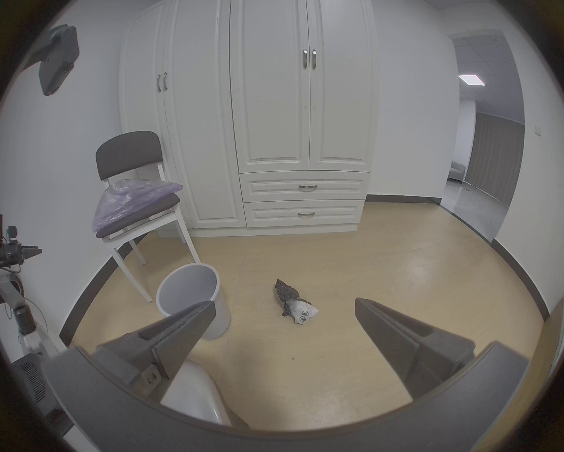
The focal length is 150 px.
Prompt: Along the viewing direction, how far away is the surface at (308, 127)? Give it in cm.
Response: Approximately 70.2 cm.

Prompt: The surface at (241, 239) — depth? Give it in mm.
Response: It's 1046 mm away.

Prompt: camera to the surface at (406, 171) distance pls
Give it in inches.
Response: Estimated at 52.9 in.

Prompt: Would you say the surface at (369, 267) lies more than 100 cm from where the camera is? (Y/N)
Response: N.

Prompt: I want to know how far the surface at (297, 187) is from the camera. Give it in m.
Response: It's 0.877 m away.

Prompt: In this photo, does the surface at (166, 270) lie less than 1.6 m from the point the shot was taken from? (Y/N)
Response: Y.

